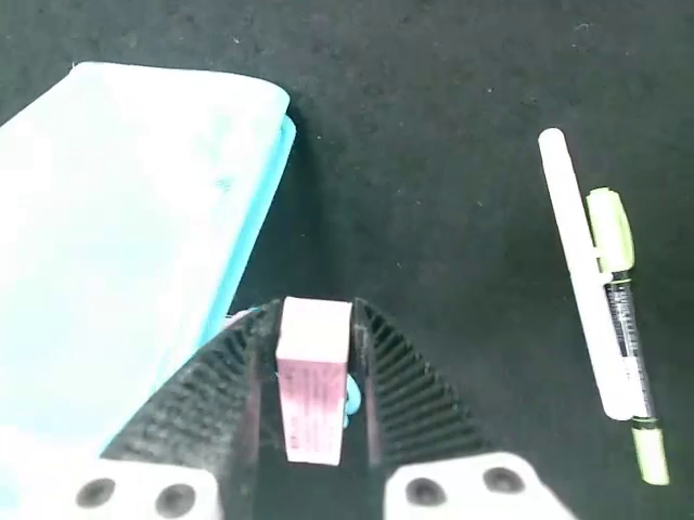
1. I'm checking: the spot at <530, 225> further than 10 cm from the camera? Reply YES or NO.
YES.
